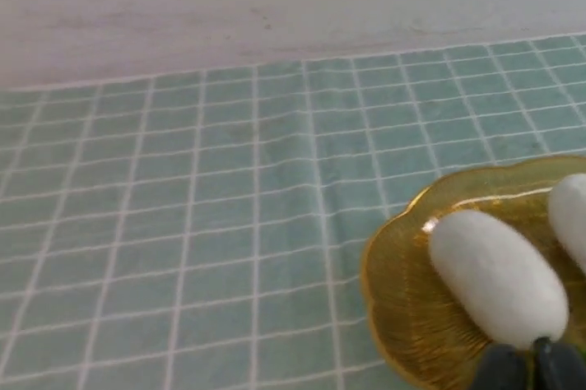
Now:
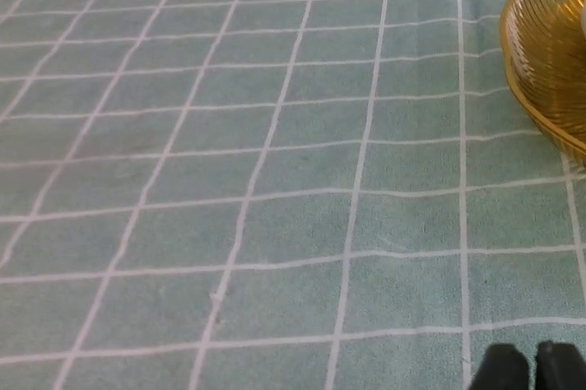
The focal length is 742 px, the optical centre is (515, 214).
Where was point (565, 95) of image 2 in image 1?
[421, 320]
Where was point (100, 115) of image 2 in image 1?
[3, 381]
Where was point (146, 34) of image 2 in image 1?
[35, 286]
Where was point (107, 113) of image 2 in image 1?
[10, 378]
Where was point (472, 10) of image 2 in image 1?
[336, 234]
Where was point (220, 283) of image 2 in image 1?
out of view
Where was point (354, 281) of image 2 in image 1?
out of view
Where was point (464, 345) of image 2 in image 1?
out of view
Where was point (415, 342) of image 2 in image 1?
out of view
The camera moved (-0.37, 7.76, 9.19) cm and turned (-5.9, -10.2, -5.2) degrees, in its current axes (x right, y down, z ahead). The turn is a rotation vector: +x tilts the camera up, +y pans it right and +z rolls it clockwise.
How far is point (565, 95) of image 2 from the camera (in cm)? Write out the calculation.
Match in image 1: (421, 320)
Lens distortion: small
With the camera's turn undone = (421, 320) rotated by (5.9, 10.2, 5.2) degrees = (548, 239)
Parallax in y = 239 - 95 = 144 px
Pixels from centre = 239 - 214 = 25 px
Depth = (focal length × move down - pixels from centre × move ahead) / parallax = (742 × 7.76 - 25 × 9.19) / 144 = (5757.92 - 229.75) / 144 = 5528.17 / 144 = 38.4 cm
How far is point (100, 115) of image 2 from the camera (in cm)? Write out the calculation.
Match in image 1: (3, 381)
Lens distortion: small
With the camera's turn undone = (3, 381) rotated by (5.9, 10.2, 5.2) degrees = (176, 254)
Parallax in y = 254 - 115 = 139 px
Pixels from centre = 254 - 214 = 40 px
Depth = (focal length × move down - pixels from centre × move ahead) / parallax = (742 × 7.76 - 40 × 9.19) / 139 = (5757.92 - 367.6) / 139 = 5390.32 / 139 = 38.8 cm
